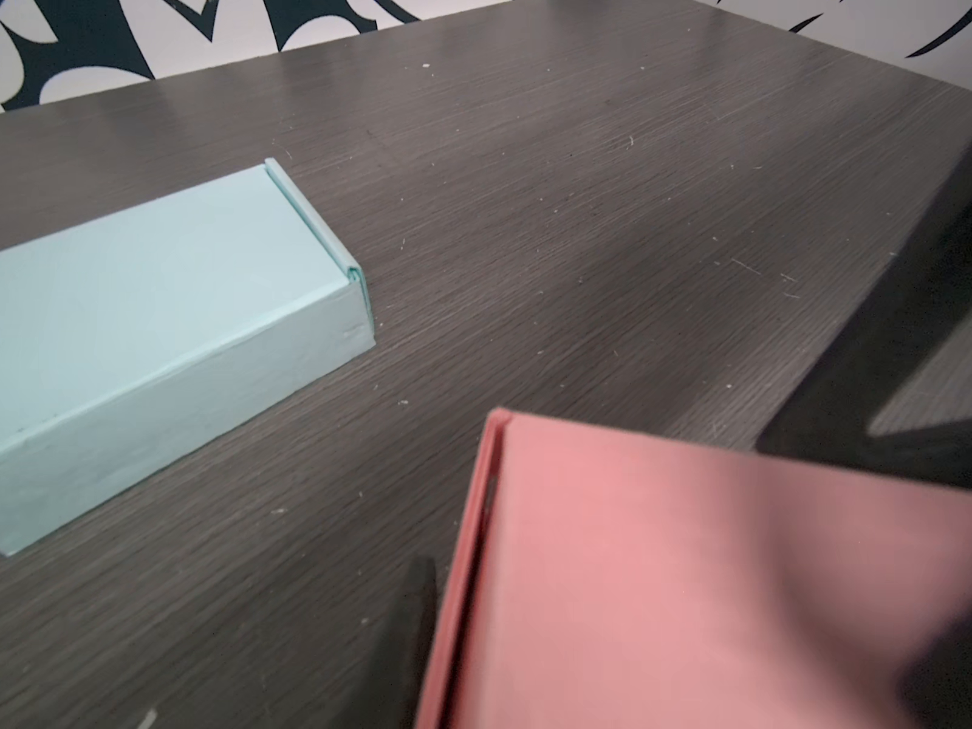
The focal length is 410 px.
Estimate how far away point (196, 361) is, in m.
0.145
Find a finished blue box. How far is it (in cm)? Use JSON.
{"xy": [118, 328], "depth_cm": 14.9}
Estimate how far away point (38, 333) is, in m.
0.147
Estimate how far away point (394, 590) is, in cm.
13.9
